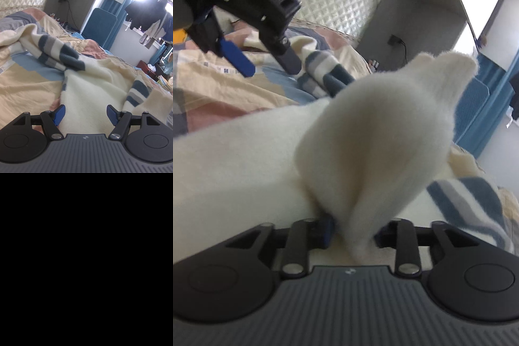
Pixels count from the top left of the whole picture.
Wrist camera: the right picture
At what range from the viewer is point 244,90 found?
0.327 meters

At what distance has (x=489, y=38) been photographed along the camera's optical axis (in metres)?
1.268

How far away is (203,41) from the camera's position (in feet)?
0.437

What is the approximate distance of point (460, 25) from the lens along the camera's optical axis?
3.061 feet

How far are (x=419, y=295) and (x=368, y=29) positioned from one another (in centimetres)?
142.5

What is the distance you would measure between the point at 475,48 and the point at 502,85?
0.479m

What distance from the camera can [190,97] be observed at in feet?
0.697

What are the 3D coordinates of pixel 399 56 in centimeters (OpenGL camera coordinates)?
(41.6, 91.3, -131.9)

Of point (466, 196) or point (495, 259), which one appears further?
point (466, 196)

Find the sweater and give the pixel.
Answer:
(375, 149)

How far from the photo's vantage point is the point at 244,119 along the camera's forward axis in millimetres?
225

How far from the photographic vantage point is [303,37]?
473 millimetres

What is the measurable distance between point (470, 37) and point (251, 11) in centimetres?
176.3

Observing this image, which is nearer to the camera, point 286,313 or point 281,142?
point 286,313

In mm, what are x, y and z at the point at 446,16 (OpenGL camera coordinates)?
(736, 1145, -964)

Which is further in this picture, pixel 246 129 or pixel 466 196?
pixel 466 196

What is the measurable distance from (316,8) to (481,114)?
1.798 m

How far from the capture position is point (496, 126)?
1.587 m
